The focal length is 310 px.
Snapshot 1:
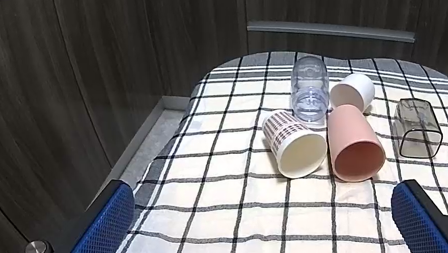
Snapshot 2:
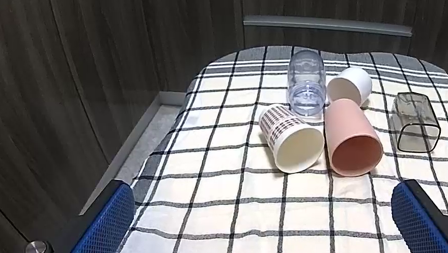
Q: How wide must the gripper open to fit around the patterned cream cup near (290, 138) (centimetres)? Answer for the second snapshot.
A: about 6.7 cm
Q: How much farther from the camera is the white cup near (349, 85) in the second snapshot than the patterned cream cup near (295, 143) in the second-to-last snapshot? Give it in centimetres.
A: 10.1 cm
